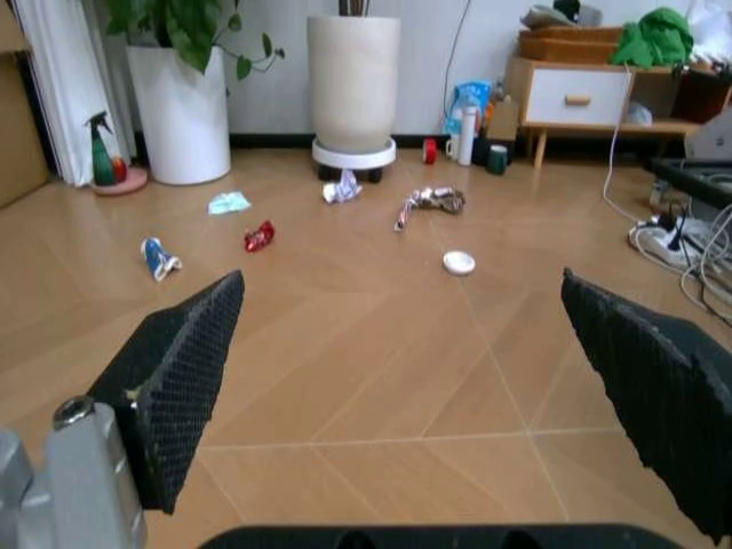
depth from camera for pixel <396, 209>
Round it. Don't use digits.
five feet
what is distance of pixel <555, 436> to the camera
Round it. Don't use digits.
two feet
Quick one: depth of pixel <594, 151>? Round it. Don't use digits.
seven feet
